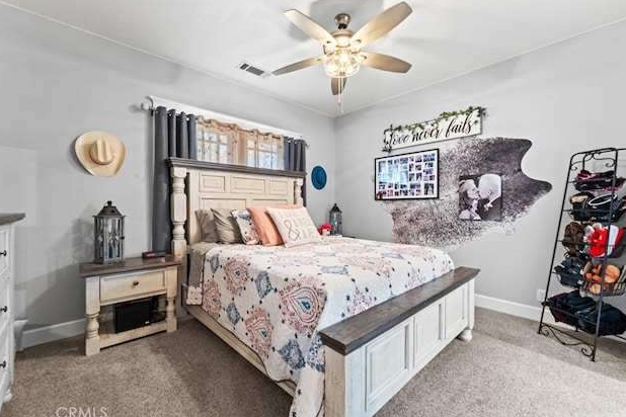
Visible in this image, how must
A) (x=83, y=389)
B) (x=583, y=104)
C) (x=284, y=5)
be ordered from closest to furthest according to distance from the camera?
1. (x=83, y=389)
2. (x=284, y=5)
3. (x=583, y=104)

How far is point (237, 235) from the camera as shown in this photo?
2.79 meters

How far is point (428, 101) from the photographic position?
3499 millimetres

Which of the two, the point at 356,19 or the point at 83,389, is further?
the point at 356,19

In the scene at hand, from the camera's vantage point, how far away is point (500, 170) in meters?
2.96

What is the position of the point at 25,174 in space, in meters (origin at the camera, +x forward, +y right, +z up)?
(2.14, -2.29, 0.27)

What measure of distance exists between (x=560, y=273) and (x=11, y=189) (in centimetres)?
452

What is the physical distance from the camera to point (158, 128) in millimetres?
2734

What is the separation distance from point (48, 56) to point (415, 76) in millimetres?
3610

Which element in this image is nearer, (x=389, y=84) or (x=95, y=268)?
(x=95, y=268)

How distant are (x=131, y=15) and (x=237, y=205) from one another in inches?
77.9

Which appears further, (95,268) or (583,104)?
(583,104)

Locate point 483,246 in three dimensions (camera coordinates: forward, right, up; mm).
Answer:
(3100, 1937, -430)

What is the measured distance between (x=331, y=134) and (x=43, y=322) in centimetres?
417

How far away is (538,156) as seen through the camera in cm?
273

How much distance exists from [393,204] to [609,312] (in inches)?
89.3

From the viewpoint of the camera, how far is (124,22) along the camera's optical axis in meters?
2.28

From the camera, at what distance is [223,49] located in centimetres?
265

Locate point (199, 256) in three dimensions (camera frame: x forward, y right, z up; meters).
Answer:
(2.52, -1.06, -0.45)

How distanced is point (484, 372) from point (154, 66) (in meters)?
3.92

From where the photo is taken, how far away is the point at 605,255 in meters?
2.09

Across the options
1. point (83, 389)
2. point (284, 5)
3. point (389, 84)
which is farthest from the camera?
point (389, 84)

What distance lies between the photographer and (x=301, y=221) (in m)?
2.88
